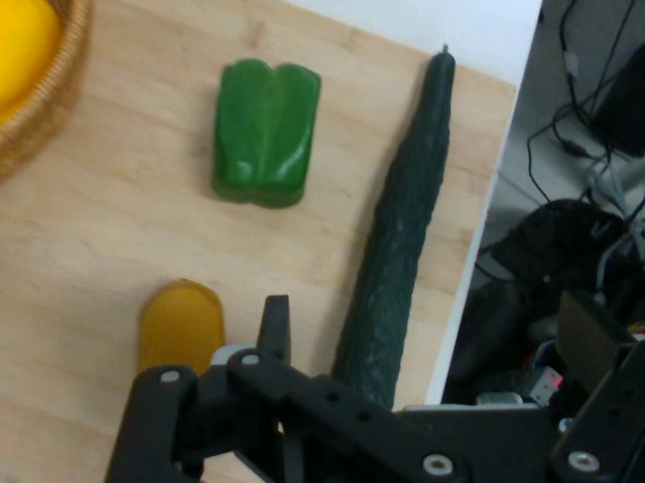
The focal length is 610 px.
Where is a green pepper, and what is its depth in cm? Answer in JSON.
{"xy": [263, 133], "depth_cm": 34.6}
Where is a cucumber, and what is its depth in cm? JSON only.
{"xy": [398, 261], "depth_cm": 36.1}
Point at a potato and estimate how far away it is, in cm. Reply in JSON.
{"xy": [179, 324], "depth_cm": 31.8}
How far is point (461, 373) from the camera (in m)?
0.81
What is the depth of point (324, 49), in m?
0.43
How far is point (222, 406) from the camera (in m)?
0.13
